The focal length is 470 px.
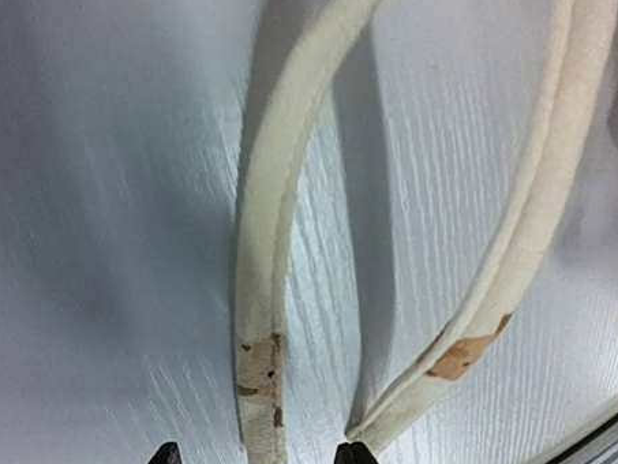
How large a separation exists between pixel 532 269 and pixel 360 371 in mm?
62

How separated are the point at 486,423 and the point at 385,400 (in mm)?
55

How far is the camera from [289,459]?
0.129 metres

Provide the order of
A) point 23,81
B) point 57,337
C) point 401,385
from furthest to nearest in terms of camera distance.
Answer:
point 401,385 > point 57,337 > point 23,81

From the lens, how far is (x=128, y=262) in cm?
9.3

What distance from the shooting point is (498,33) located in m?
0.102

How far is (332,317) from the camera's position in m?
0.115

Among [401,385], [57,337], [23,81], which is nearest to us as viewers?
[23,81]

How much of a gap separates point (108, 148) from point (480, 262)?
10.0 cm

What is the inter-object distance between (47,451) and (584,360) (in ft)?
0.647

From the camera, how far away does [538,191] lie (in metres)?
0.123

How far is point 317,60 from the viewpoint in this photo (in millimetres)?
91

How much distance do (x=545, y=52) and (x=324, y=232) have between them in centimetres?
7.8

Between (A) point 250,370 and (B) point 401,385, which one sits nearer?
(A) point 250,370

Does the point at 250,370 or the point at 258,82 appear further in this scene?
the point at 250,370

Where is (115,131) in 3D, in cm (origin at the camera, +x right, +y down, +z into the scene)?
(-3.8, -2.0, 8.3)

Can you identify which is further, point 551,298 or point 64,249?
point 551,298

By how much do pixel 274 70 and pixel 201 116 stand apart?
0.058 feet

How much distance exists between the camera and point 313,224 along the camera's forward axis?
104 mm

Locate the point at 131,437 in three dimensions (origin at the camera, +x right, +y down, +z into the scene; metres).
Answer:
(-0.047, 0.055, 0.109)

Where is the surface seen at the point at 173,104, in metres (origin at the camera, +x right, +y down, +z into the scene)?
(-0.026, -0.025, 0.085)

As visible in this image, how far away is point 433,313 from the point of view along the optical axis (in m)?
0.125

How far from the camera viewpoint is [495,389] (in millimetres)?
149
